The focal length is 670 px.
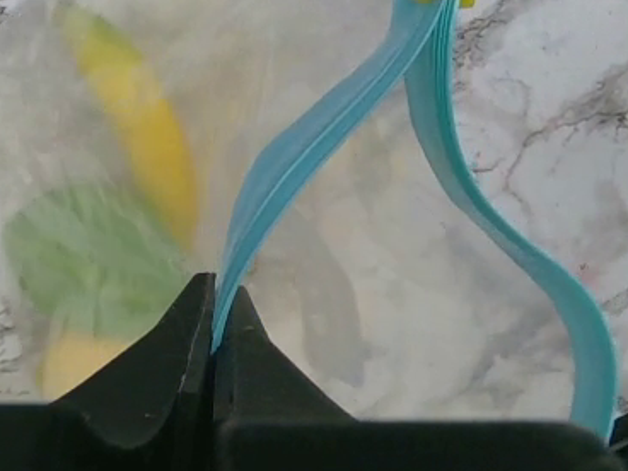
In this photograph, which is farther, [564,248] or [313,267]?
[564,248]

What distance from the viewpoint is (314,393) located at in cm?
8.6

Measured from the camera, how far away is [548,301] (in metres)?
0.44

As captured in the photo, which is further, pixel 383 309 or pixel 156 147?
pixel 383 309

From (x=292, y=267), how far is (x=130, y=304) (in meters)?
0.10

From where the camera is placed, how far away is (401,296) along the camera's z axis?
41.2cm

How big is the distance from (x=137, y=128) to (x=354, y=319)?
16.8 centimetres

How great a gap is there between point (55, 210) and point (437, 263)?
226mm

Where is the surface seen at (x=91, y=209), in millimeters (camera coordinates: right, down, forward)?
(-117, -14, 341)

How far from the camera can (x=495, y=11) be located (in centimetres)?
41.3

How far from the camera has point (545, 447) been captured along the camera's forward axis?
34 millimetres

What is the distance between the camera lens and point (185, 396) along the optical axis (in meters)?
0.08

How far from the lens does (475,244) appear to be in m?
0.42

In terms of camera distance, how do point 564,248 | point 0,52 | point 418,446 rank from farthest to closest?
point 564,248, point 0,52, point 418,446

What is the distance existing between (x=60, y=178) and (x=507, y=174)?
26.6 cm

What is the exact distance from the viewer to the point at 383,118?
39.8cm

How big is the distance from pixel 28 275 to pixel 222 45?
165 millimetres

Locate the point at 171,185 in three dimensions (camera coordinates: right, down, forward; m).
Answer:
(-0.076, -0.027, 0.351)

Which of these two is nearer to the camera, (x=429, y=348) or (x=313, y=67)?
(x=313, y=67)

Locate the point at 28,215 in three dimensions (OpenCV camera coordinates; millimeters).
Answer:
(-151, -10, 339)

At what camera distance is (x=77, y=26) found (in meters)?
0.34

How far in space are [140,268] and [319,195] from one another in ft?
0.37

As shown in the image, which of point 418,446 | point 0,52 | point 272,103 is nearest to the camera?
point 418,446
